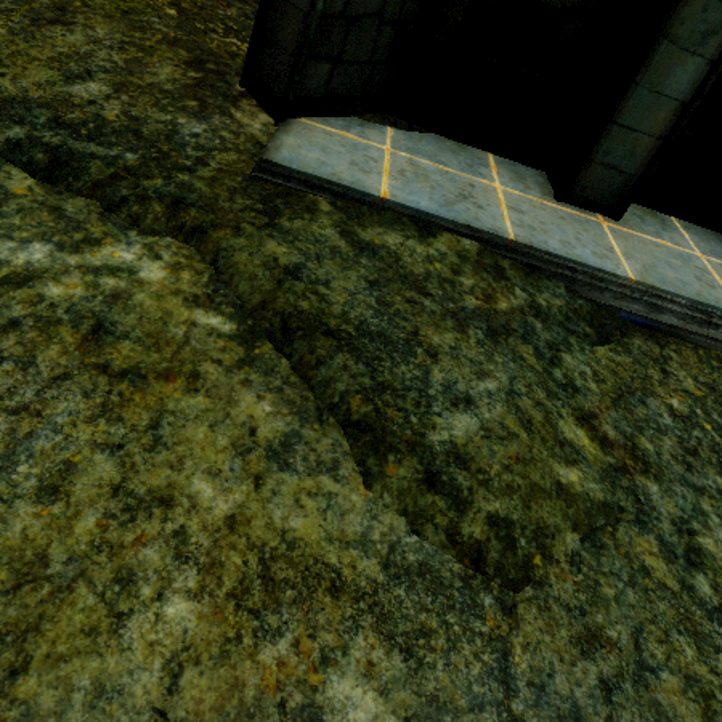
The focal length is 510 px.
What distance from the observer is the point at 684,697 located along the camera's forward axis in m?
2.41

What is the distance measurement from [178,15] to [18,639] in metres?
5.64

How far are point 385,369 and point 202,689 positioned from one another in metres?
1.68

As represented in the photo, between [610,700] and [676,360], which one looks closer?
[610,700]

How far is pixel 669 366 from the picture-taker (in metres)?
4.13

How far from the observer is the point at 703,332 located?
4.52 meters

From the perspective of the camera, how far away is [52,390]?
239 centimetres

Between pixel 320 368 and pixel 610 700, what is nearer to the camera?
pixel 610 700

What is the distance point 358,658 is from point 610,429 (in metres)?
2.20

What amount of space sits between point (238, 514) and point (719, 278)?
16.2 feet

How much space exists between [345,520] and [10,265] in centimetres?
226

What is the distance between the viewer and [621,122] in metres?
4.46

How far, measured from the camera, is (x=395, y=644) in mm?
2172

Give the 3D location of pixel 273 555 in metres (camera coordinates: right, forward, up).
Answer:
(-0.36, 2.24, -0.79)

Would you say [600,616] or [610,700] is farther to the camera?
[600,616]

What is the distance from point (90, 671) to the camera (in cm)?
182

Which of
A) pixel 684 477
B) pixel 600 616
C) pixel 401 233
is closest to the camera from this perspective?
pixel 600 616

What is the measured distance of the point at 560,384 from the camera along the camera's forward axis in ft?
11.5

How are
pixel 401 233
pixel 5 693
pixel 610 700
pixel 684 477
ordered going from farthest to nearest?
pixel 401 233 > pixel 684 477 > pixel 610 700 > pixel 5 693

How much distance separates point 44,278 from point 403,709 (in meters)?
2.67

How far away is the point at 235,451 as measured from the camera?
8.14 ft

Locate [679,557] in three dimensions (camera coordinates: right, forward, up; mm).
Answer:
(1710, 2905, -1030)

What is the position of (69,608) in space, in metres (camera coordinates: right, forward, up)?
(-1.02, 1.90, -0.85)
